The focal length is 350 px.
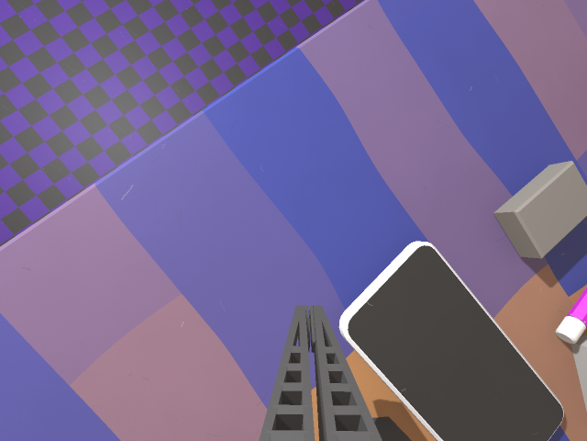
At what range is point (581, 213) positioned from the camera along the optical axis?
19.8cm

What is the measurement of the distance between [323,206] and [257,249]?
0.04 m

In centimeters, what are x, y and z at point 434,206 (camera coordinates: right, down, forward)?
(7.9, -0.8, 19.4)

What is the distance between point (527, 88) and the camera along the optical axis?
0.21 metres

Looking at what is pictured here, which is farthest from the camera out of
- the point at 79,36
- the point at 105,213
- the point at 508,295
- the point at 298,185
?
the point at 79,36

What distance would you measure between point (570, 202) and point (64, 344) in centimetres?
26.7

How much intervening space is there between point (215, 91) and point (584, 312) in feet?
3.28

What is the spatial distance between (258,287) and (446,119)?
0.460ft

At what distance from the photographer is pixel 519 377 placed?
19.5cm

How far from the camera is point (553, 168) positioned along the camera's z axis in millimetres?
205

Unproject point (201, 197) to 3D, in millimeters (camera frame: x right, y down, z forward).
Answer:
(-44, -11, 165)

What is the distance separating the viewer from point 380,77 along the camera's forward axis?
188 mm

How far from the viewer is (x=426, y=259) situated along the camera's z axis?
183mm

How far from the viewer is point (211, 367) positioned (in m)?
0.16

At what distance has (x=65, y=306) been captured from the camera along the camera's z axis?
150 millimetres

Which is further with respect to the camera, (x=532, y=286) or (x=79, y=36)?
(x=79, y=36)

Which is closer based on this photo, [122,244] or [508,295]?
[122,244]
